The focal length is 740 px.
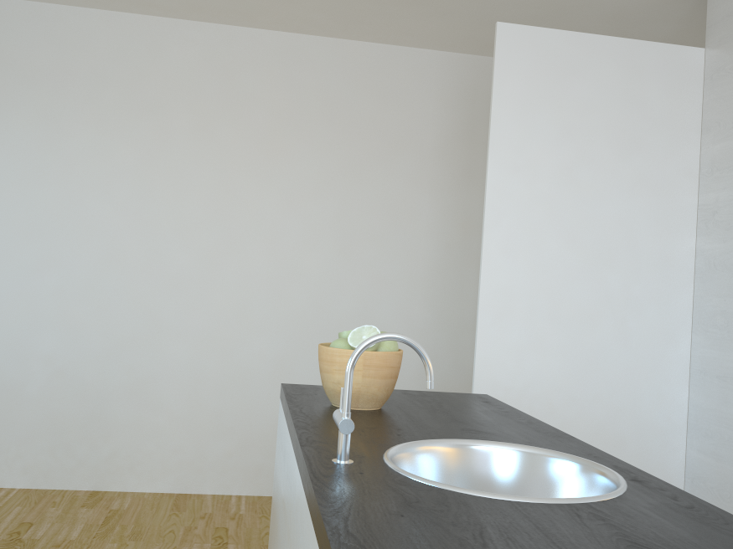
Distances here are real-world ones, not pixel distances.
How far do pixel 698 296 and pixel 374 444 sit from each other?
233 cm

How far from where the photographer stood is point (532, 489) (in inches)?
55.7

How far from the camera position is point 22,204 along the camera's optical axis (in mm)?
4089

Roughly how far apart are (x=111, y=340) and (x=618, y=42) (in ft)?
9.96

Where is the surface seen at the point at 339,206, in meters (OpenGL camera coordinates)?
(-0.16, 0.40, -4.37)

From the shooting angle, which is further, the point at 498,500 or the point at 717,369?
the point at 717,369

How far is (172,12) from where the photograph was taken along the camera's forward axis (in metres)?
4.12

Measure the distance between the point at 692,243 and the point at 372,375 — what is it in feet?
6.94

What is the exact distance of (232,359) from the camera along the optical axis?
4267 millimetres

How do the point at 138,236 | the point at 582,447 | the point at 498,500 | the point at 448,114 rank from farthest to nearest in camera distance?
the point at 448,114
the point at 138,236
the point at 582,447
the point at 498,500

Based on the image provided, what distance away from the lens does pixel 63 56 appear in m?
4.13

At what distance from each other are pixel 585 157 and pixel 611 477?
7.03 ft

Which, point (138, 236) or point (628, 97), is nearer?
point (628, 97)

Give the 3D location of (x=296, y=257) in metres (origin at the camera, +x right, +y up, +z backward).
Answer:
(-0.41, 0.10, -4.33)

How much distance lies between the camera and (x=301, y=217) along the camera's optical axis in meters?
4.33

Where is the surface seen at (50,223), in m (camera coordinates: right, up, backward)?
(-1.76, 0.28, -4.11)

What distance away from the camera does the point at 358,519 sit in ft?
3.05

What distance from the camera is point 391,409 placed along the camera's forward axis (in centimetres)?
178

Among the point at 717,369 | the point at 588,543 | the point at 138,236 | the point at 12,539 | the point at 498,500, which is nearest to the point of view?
the point at 588,543

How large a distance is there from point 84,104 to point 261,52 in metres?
1.05

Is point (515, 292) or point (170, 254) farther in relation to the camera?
point (170, 254)

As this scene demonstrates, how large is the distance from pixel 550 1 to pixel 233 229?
6.91 feet

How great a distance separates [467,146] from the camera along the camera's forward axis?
449 centimetres
